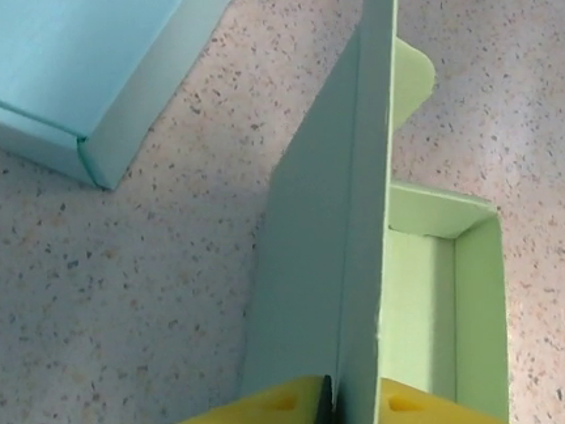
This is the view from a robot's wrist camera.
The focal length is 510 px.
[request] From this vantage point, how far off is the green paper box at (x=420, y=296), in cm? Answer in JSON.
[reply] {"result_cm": 25}
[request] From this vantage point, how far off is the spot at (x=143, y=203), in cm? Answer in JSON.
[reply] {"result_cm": 25}
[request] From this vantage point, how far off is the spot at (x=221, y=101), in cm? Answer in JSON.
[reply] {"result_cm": 28}
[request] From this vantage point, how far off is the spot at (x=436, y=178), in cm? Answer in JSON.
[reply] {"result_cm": 28}
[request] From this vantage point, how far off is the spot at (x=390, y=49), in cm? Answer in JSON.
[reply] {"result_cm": 8}
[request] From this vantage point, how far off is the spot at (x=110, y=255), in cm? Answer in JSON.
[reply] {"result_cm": 24}
